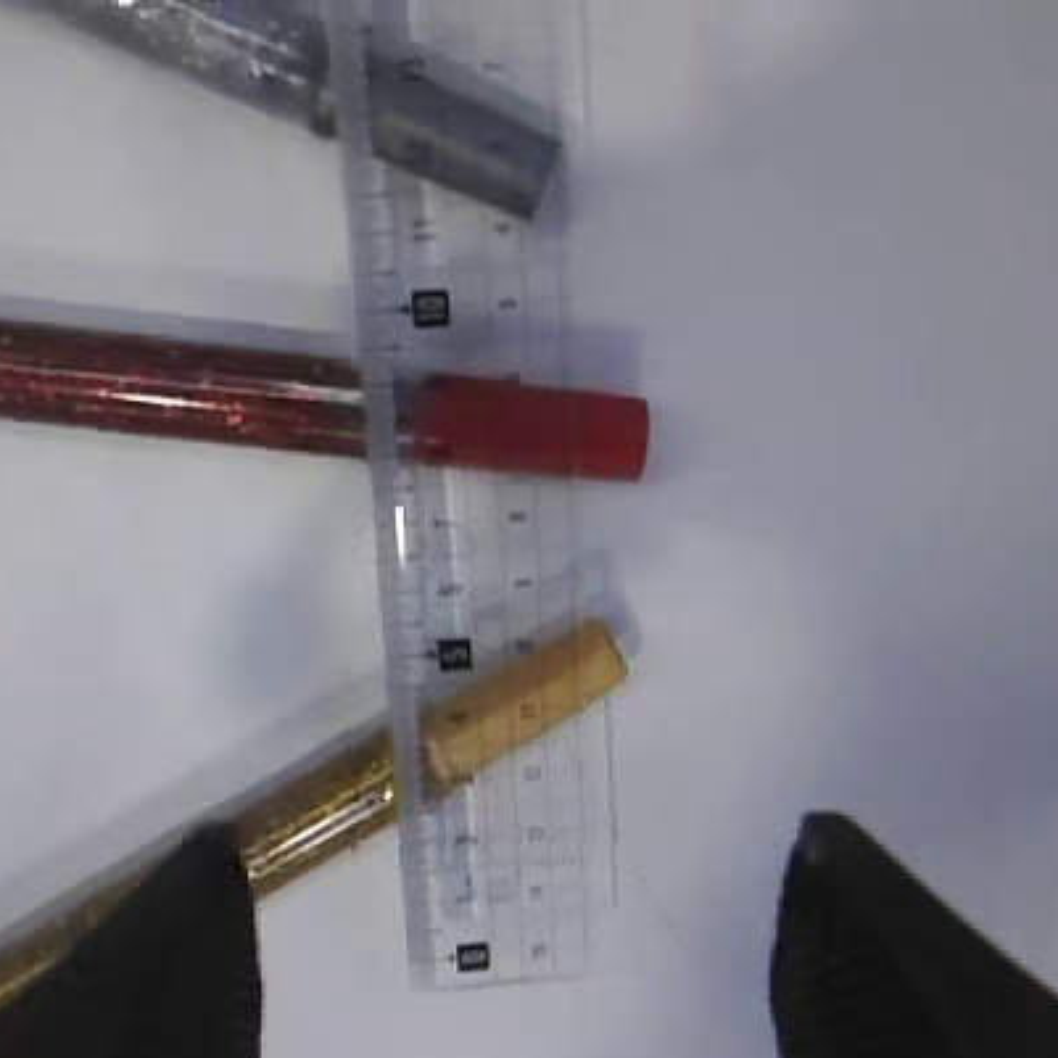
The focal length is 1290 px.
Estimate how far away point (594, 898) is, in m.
0.217
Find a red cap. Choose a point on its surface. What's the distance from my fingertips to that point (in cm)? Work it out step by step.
Where the fingertips would meet: at (513, 855), depth ~ 12.1 cm
Red cap: at (481, 423), depth ~ 18.7 cm
Ahead = object depth - fingertip depth = 18.7 - 12.1 = 6.6 cm
Right of the fingertips ~ -0.5 cm
Down from the fingertips ~ -4.9 cm
Total distance = sqrt(ahead**2 + right**2 + down**2) = sqrt(6.6**2 + (-0.5)**2 + (-4.9)**2) = 8.2 cm
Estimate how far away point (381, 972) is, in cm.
22.0
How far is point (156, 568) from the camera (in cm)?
20.1
